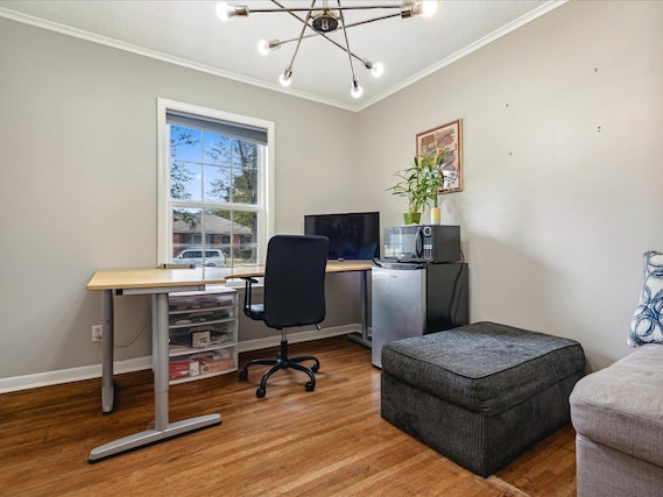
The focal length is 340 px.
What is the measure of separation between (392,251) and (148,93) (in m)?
2.38

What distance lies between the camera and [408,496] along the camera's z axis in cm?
133

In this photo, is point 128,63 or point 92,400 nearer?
point 92,400

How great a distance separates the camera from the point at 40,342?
2.36 metres

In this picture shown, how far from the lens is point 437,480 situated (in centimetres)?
143

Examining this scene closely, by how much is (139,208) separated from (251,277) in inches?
46.7

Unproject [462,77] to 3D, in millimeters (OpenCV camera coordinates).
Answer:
(1066, -1401, 2785)

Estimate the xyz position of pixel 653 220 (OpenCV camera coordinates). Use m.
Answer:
(1.69, -0.15, 1.81)

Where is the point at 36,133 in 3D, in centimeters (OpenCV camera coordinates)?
(-206, -80, 234)

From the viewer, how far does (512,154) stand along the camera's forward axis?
2442mm

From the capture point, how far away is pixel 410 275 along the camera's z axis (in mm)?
2447

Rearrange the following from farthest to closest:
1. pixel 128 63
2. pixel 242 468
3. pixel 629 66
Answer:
pixel 128 63
pixel 629 66
pixel 242 468

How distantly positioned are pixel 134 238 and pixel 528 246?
2935mm

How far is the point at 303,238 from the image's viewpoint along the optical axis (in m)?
2.20

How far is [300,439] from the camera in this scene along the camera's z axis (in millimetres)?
1718

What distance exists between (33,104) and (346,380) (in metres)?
2.94

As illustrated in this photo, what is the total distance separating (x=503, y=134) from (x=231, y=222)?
7.85 ft

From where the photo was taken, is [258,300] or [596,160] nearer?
[596,160]

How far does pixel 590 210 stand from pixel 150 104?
325 centimetres

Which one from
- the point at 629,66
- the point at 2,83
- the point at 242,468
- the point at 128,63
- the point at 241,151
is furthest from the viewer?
the point at 241,151

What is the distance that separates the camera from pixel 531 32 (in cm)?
234

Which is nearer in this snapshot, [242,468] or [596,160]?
[242,468]

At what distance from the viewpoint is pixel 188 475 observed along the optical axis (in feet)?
4.72
